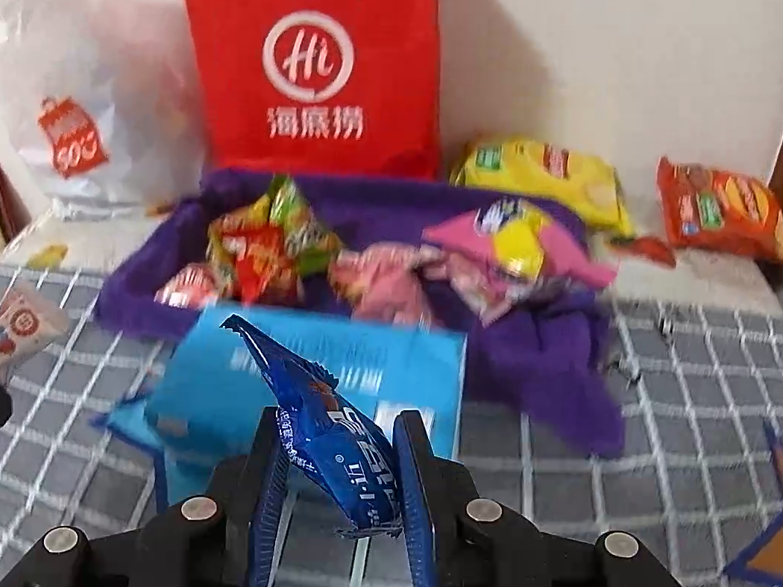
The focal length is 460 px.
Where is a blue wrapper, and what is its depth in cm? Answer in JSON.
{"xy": [326, 435], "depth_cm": 10.1}
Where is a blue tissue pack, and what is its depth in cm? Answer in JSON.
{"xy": [202, 415], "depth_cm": 21.3}
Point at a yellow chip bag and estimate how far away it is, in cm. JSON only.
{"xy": [525, 166], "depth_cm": 41.4}
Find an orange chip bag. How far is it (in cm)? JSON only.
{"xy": [715, 209], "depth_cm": 36.3}
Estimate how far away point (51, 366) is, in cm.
31.4
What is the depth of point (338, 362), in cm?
22.7
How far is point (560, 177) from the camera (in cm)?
40.7
